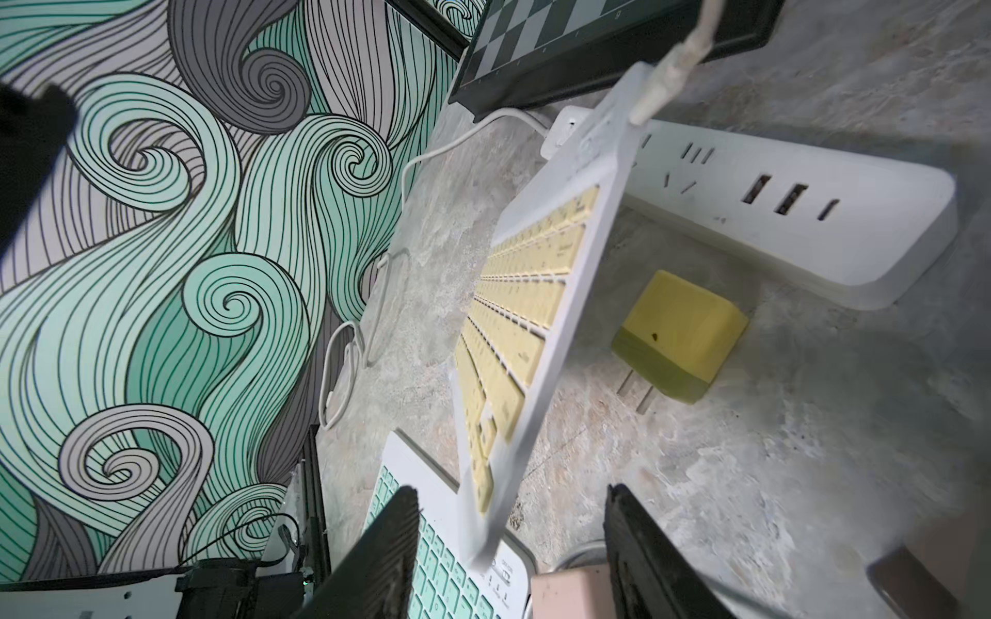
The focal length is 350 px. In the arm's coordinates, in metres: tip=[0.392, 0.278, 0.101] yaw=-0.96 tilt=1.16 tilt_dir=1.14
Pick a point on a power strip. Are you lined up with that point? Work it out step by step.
Power strip: at (844, 222)
Where the gripper would land, going straight down: (506, 504)
Gap right in the picture ≈ 0.085 m
Gap up in the picture ≈ 0.080 m
Picture right, in the arm's axes = (cos(yaw), sin(yaw)) = (cos(-0.96), sin(-0.96)) = (0.574, -0.819)
Picture up, in the arm's axes = (-sin(yaw), cos(yaw)) = (0.819, 0.574)
Move = gap right · picture right + gap up · picture up = 0.085 · (0.574, -0.819) + 0.080 · (0.819, 0.574) = (0.114, -0.024) m
Target = tip + move = (0.392, 0.278) + (0.114, -0.024) = (0.506, 0.254) m
Length of the move = √(0.114² + (-0.024)²) = 0.116 m
Lined up (within 0.02 m)? 0.116 ≥ 0.02, so no
